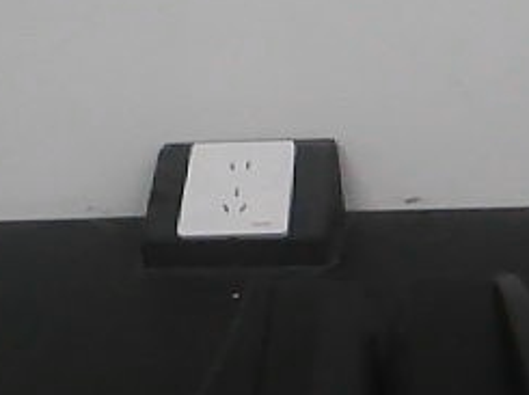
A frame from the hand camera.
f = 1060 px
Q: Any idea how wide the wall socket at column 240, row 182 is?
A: I'd put it at 84 mm.
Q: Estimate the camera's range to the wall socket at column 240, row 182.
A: I'd estimate 827 mm.
